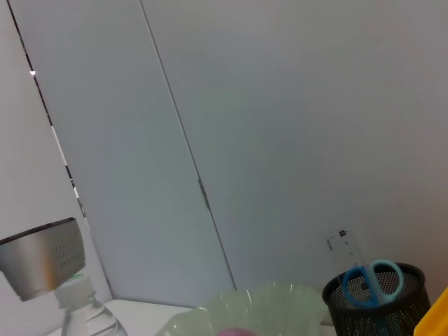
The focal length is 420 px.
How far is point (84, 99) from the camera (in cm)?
76.7
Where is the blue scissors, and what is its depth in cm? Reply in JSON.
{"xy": [379, 297], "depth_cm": 35.5}
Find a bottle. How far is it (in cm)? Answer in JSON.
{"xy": [87, 318], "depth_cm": 37.9}
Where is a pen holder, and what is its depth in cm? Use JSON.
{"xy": [395, 318], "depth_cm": 31.3}
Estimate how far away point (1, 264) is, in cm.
34.7
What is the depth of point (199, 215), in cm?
63.5
